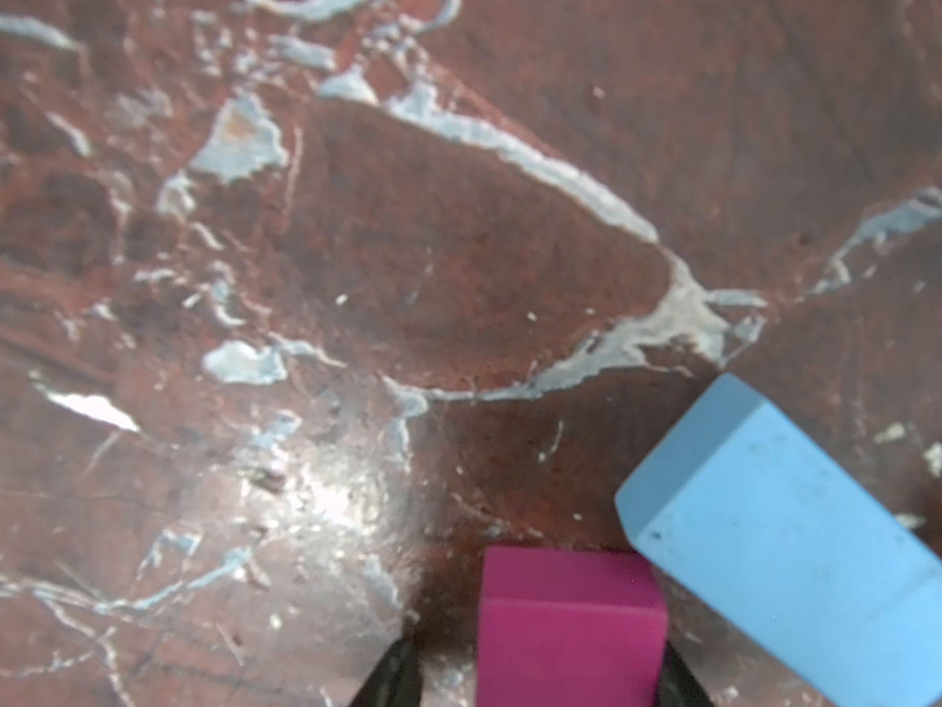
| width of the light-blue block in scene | 28 mm |
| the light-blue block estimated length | 62 mm |
